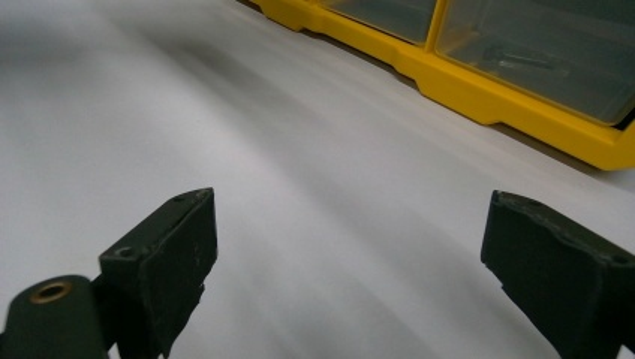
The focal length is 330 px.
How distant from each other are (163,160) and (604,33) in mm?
240

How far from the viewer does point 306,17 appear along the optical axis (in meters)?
0.288

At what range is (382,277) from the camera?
14.0 cm

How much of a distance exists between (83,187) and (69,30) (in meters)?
0.229

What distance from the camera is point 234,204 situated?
167 mm

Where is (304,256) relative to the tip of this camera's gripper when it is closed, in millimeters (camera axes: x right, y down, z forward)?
(-14, 28, 34)

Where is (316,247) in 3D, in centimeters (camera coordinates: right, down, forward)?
(0.0, 3.1, 15.0)

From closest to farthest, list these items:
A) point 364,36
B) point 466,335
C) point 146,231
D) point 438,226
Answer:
1. point 146,231
2. point 466,335
3. point 438,226
4. point 364,36

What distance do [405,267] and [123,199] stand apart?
144 mm

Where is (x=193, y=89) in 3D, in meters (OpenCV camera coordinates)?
(-0.091, -0.067, 0.239)

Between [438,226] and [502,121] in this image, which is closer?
[438,226]

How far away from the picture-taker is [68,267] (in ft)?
0.465

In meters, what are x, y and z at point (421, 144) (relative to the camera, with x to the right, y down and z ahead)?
(0.064, -0.022, 0.200)

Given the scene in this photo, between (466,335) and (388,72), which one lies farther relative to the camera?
(388,72)

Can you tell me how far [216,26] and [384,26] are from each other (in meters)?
0.167

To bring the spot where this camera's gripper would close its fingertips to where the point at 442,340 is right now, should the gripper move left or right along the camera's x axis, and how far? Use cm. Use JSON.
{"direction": "right", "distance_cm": 3.9}

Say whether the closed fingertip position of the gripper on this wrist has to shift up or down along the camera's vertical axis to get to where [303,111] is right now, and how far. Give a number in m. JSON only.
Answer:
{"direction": "up", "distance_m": 0.053}

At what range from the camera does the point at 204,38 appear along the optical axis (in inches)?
11.74

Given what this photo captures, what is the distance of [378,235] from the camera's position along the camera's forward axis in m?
0.154

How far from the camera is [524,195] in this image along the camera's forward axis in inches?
6.79

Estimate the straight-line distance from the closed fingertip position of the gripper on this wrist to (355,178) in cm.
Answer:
6.8

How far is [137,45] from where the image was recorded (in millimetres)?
286

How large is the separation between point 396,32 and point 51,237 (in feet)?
0.811

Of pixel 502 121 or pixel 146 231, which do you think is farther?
pixel 502 121

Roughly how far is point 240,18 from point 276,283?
289mm

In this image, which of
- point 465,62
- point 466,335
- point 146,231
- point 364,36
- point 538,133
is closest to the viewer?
point 146,231

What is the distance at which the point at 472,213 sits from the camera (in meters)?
0.164
